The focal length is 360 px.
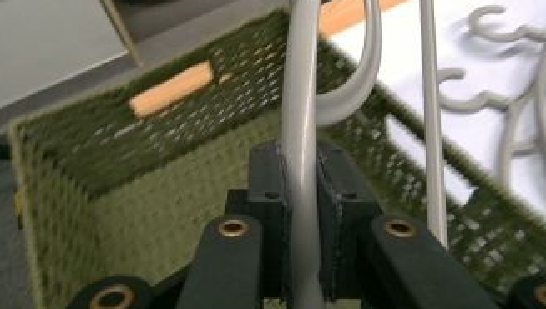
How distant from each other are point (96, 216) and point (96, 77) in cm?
124.2

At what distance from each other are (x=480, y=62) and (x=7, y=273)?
48.85 inches

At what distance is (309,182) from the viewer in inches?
3.70

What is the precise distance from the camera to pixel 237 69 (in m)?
0.36

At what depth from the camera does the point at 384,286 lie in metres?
0.07

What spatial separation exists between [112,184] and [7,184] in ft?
3.62

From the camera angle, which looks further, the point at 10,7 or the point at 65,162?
the point at 10,7

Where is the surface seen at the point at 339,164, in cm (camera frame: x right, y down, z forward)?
(1.7, 0.3, 9.4)

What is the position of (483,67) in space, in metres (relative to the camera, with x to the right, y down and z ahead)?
(0.243, -0.100, 0.425)

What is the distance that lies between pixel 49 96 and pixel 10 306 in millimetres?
768

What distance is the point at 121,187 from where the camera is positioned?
0.37 metres

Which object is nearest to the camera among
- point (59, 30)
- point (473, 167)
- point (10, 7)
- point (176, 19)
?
point (473, 167)

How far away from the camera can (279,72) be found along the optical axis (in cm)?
39.0

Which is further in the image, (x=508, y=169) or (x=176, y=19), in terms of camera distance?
(x=176, y=19)

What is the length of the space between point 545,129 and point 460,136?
7.1cm

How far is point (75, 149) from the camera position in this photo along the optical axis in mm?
321

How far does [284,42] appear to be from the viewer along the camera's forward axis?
366mm

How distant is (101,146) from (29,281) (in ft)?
2.99

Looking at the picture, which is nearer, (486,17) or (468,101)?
(468,101)

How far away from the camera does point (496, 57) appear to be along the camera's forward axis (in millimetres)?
432

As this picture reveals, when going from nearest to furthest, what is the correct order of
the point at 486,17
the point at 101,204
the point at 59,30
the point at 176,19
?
the point at 101,204 → the point at 486,17 → the point at 59,30 → the point at 176,19

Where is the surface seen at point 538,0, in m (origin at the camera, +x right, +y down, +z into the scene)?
(0.349, -0.202, 0.485)

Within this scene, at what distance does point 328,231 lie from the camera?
84 millimetres
